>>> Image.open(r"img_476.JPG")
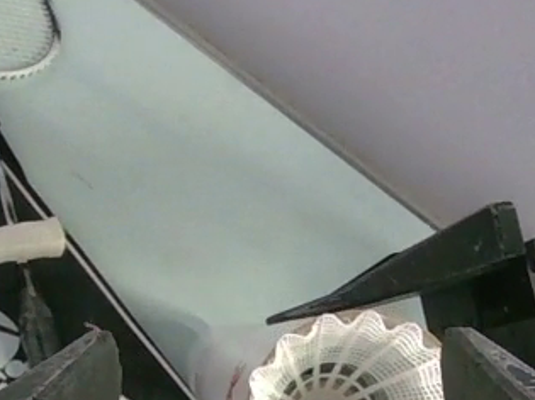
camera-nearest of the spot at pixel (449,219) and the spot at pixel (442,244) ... the spot at pixel (442,244)
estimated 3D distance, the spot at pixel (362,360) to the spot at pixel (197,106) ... 59.1 centimetres
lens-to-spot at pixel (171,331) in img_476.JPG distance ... 60.0 centimetres
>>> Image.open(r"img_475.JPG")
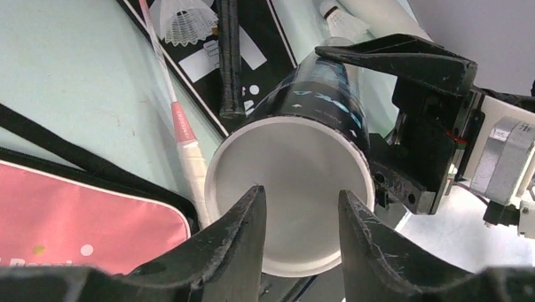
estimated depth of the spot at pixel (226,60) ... 45.9 centimetres
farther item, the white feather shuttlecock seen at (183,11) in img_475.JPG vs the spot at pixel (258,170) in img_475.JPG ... the white feather shuttlecock seen at (183,11) in img_475.JPG
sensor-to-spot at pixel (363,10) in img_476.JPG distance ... 79.9 centimetres
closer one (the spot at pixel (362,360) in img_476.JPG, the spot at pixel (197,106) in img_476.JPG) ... the spot at pixel (362,360) in img_476.JPG
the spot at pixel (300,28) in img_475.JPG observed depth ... 56.1 centimetres
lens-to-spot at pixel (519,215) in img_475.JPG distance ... 20.5 centimetres
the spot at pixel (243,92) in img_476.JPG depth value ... 83.1 centimetres
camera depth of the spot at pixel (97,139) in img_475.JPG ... 40.8 centimetres
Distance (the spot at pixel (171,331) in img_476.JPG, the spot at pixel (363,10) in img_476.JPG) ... 41.3 centimetres
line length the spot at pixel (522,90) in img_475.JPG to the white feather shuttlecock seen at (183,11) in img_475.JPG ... 68.3 centimetres
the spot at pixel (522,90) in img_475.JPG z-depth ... 73.4 centimetres
